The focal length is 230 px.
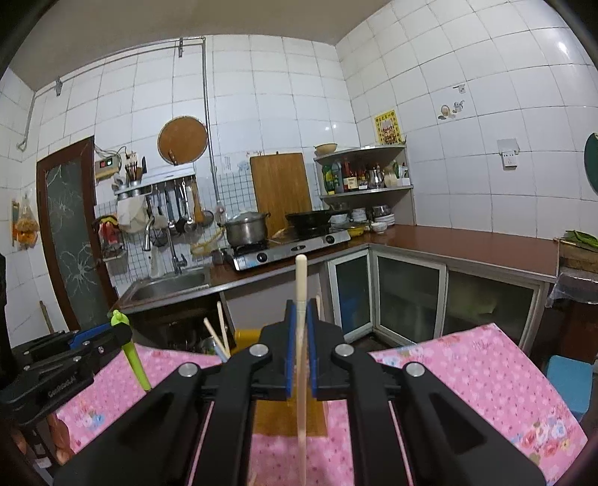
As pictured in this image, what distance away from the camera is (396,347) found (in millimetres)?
1309

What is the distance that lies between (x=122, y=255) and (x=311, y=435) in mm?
1469

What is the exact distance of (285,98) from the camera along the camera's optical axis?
1.63 meters

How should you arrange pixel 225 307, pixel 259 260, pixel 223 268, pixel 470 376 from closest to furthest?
pixel 470 376 → pixel 225 307 → pixel 259 260 → pixel 223 268

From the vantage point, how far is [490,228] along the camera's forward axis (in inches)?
42.71

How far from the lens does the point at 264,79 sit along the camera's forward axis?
1.53m

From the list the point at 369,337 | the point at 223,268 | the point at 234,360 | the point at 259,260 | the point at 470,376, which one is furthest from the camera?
the point at 369,337

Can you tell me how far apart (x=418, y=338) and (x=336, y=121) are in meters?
1.85

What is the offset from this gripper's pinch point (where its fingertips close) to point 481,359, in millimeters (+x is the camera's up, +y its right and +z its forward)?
(-194, 365, 183)

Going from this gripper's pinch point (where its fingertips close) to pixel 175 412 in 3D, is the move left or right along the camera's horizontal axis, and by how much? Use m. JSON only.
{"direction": "left", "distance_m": 0.037}

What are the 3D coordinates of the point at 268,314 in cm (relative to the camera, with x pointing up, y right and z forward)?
(-38.1, -17.3, 122.0)

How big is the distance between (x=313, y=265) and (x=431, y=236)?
0.75m

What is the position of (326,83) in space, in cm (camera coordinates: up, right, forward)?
(151.8, 24.8, 176.4)

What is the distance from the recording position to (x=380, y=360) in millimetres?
410

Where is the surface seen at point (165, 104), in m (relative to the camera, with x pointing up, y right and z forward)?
(1.037, -0.987, 1.238)

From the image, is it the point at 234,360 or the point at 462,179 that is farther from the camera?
the point at 462,179

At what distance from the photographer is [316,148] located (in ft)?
5.70

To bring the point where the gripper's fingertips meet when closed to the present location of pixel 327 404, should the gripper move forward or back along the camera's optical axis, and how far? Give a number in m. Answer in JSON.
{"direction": "forward", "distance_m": 0.199}

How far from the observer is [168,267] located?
1.41m

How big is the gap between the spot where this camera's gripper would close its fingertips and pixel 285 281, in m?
1.13

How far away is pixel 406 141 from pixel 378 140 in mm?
305

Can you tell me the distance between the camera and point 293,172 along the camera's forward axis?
171.4cm

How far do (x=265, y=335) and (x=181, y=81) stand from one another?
194.9 centimetres

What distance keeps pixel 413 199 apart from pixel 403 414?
1831 mm

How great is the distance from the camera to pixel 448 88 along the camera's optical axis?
1.01m

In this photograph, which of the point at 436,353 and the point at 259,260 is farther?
the point at 259,260
